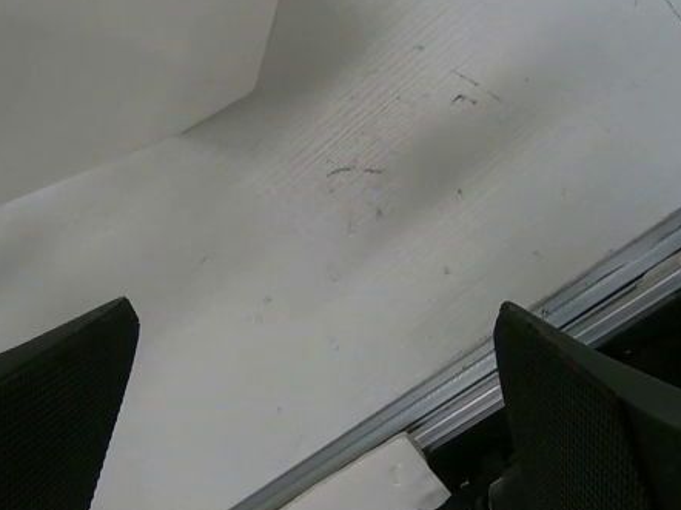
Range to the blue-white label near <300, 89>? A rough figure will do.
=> I can't tell, because I don't see any blue-white label.
